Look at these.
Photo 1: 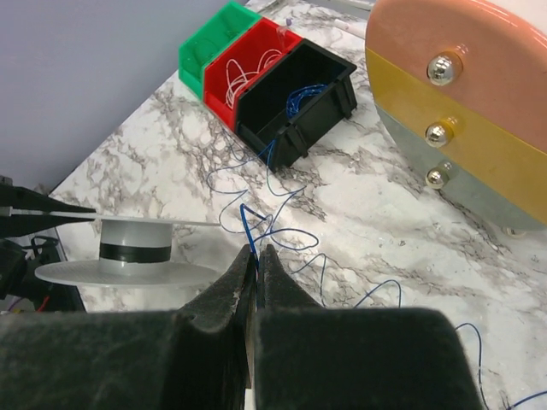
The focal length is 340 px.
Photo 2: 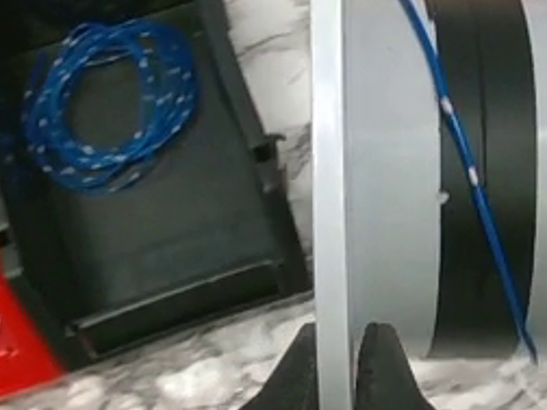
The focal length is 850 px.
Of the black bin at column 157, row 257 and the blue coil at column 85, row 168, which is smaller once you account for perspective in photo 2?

blue coil

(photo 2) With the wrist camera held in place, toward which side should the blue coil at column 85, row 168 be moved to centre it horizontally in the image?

right

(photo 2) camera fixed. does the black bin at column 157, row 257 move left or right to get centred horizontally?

right

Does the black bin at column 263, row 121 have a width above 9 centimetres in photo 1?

Yes.

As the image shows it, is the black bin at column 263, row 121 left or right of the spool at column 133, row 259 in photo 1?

right

